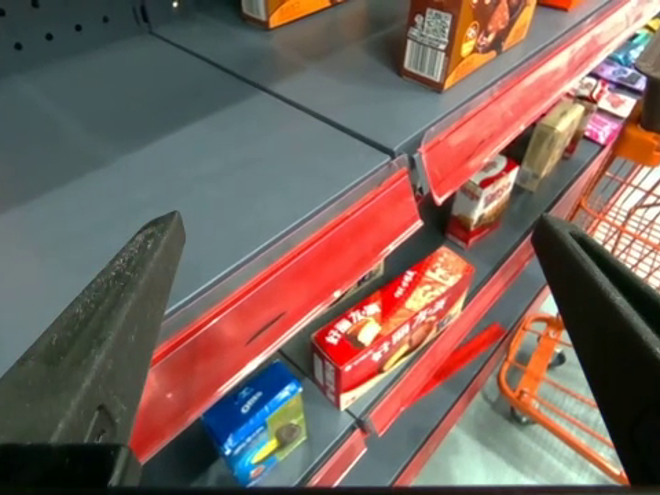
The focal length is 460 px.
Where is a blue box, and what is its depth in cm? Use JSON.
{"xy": [255, 421], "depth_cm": 46.0}
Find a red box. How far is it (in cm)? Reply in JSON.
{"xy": [367, 343], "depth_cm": 54.9}
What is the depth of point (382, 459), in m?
0.79
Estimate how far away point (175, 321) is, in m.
0.19
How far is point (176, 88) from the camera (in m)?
0.33
